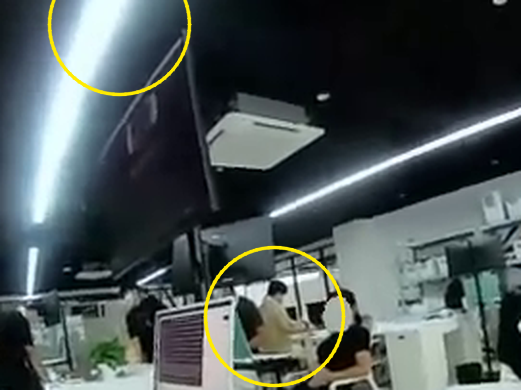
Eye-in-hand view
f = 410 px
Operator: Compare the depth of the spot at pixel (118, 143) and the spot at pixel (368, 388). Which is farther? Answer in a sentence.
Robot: It's the spot at pixel (368, 388).
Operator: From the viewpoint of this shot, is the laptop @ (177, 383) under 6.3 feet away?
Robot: yes
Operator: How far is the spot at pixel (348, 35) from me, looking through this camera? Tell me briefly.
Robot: Somewhere near 8.5 feet.
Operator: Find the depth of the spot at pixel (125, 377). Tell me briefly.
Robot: Somewhere near 8.7 feet.
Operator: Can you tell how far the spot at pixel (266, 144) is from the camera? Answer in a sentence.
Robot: The spot at pixel (266, 144) sits about 11.7 feet away.
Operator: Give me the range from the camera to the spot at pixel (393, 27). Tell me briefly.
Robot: 8.2 feet or so.
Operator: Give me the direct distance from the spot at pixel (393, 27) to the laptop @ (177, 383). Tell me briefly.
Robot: Approximately 8.3 feet.
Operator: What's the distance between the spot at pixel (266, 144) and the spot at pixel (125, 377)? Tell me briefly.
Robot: Around 7.3 feet, point to point.
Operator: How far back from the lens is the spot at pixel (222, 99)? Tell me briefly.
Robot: Depth: 10.4 feet.
